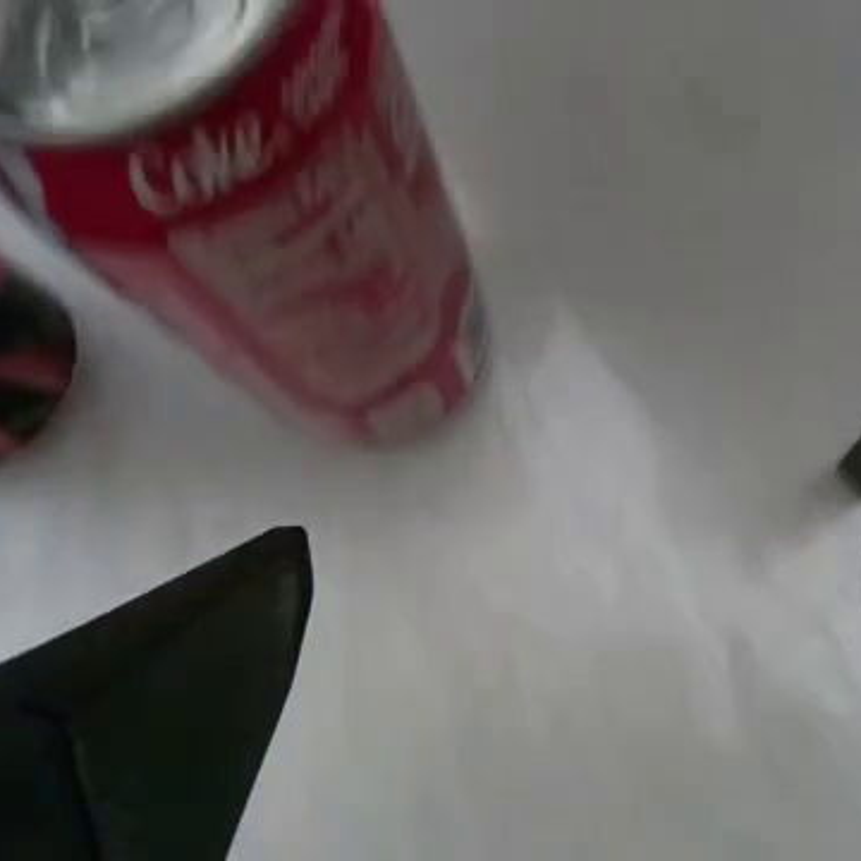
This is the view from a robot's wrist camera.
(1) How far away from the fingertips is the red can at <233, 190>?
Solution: 7.3 centimeters
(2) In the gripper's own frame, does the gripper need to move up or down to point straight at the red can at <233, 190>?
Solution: up
